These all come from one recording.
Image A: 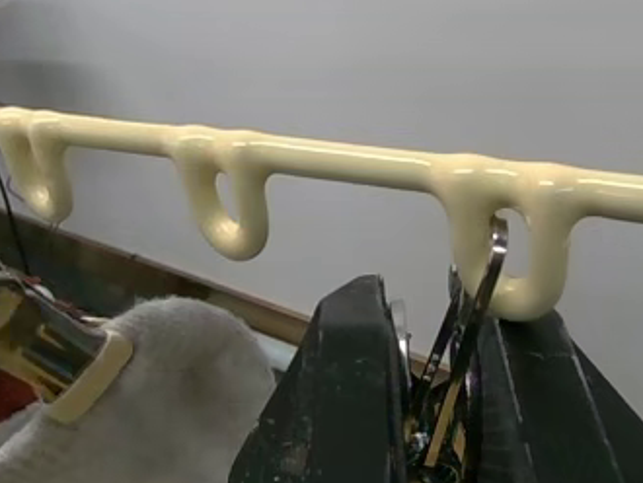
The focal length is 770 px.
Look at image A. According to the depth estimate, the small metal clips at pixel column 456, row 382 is 8.4 centimeters from the camera.
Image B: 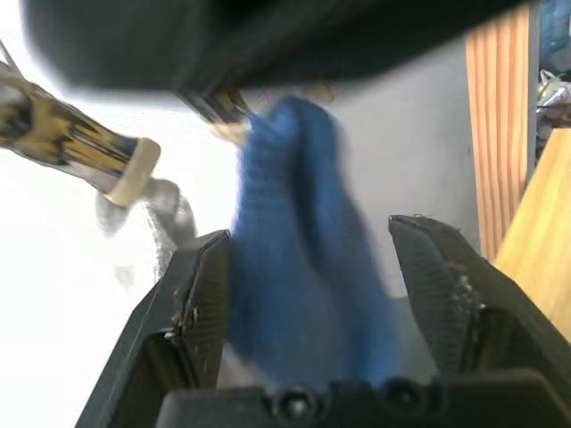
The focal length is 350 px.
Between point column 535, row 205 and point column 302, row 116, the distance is 30.4 centimeters.
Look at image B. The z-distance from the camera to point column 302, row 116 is 10.8 centimeters.
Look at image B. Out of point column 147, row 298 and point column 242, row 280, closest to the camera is point column 147, row 298.
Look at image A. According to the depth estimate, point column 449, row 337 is 8.8 centimeters from the camera.
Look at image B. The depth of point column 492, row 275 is 7.1 centimeters.
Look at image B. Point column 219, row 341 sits 8.5 centimeters from the camera.
